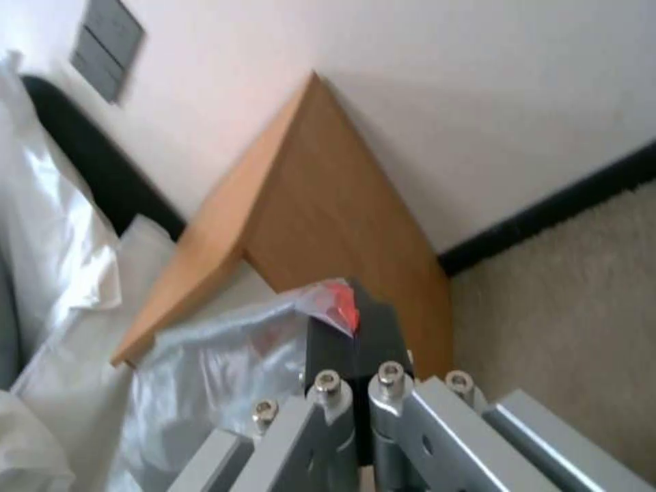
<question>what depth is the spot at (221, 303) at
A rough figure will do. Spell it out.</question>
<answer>thirty-nine centimetres</answer>
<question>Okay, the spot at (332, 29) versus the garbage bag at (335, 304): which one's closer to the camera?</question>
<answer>the garbage bag at (335, 304)</answer>
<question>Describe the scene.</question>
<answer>A robot gripper is holding a clear plastic bag with a bit of red on it, in front of a brown wooden piece of furniture against a pale wall. White plastic bags or liners are on the left, and there is beige carpet with a black baseboard on the right. A grey plate is mounted on the wall at the upper left.</answer>
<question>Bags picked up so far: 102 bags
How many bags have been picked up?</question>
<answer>So far, 102 bags have been picked up.</answer>
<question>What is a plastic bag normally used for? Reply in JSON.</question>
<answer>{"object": "plastic bag", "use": "holding or carrying items"}</answer>
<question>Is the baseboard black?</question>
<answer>Yes, it's black.</answer>
